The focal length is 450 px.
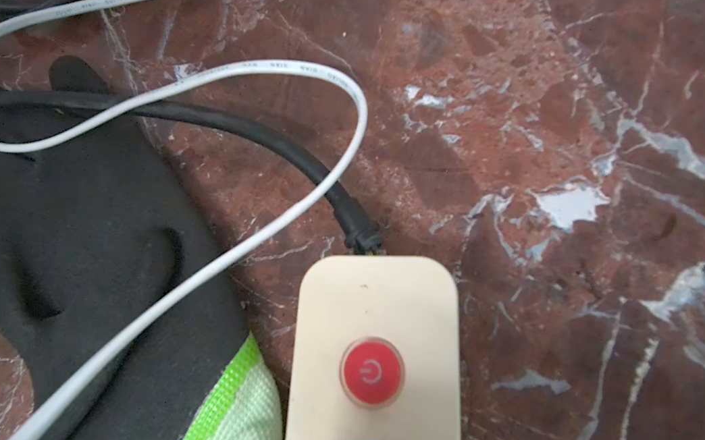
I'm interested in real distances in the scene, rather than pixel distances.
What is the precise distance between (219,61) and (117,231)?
0.086 m

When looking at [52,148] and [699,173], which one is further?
[52,148]

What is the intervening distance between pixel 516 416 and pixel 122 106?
0.185 meters

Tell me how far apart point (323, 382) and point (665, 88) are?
5.94 inches

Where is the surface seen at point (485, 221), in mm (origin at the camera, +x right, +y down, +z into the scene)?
(46, 0, 162)

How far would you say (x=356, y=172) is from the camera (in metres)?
0.177

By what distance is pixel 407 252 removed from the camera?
0.535 ft

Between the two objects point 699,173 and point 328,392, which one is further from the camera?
point 699,173

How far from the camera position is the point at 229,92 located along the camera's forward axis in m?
0.202

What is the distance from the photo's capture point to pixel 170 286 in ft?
0.522

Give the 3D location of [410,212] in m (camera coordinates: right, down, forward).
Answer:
(0.021, -0.003, 0.168)

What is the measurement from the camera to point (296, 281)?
0.167 m

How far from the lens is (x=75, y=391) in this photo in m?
0.150

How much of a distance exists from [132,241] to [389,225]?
0.320 ft

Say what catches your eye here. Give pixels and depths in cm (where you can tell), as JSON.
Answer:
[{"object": "black glove", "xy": [63, 229], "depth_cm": 17.8}, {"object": "flat white cord", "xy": [161, 308]}, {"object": "marble tabletop", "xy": [679, 88], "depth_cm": 16.5}, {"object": "red power button", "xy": [371, 372], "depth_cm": 12.3}, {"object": "power strip", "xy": [375, 300], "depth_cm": 12.9}]

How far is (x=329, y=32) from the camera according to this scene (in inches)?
7.96

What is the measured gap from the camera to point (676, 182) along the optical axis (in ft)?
0.507

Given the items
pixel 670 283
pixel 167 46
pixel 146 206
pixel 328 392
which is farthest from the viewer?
pixel 167 46
